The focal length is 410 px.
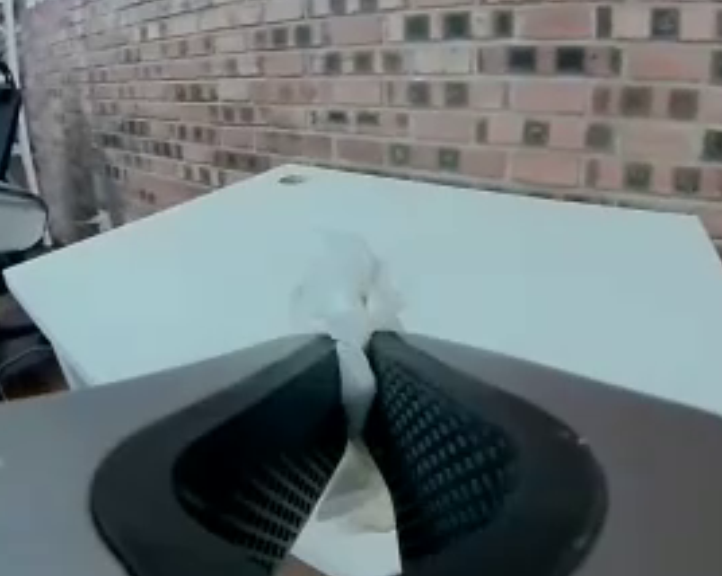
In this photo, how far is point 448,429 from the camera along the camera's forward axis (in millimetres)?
81

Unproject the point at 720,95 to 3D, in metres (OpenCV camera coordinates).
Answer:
(0.534, -0.231, 0.432)

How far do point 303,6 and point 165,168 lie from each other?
28.83 inches

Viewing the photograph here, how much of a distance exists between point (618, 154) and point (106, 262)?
0.76 meters

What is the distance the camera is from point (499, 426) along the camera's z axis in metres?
0.07

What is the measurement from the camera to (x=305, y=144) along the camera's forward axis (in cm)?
84.5

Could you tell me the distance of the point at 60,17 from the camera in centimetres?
120.5

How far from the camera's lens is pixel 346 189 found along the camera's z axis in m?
0.72

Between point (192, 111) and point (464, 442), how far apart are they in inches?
45.10

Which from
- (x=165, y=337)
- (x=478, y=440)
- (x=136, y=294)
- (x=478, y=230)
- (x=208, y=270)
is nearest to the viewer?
(x=478, y=440)

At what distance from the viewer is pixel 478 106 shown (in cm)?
62.3

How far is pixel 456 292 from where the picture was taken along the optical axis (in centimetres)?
43.5

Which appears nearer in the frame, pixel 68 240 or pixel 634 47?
pixel 634 47

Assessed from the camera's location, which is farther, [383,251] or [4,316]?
[4,316]

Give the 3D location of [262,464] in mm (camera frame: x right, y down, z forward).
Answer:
(-19, 35, 82)

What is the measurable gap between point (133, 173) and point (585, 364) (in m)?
1.46

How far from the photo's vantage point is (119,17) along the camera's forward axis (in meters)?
0.99
